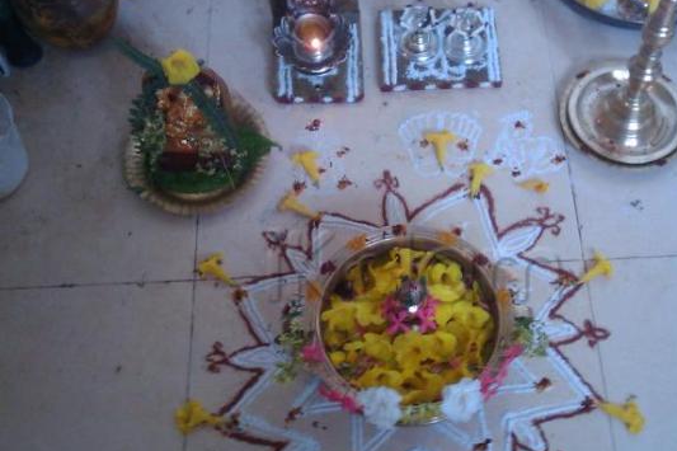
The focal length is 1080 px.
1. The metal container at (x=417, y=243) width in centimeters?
20.2
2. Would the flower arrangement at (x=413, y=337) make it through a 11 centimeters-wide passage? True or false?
False
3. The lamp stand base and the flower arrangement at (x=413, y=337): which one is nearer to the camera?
flower arrangement
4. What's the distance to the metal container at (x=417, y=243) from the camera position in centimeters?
103.9
